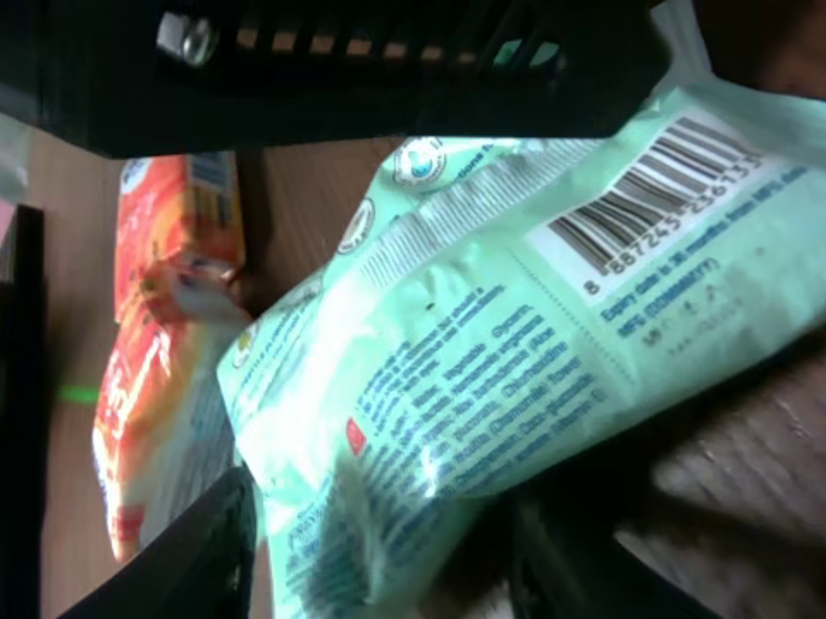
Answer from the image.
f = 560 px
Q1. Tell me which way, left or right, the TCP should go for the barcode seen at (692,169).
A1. right

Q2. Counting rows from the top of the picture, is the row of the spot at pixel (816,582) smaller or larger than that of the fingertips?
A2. larger

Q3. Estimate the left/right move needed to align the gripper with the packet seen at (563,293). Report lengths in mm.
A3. right 26mm

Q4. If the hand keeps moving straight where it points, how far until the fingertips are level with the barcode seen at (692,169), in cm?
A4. roughly 0.5cm

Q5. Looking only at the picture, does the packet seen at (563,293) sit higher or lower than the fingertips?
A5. higher

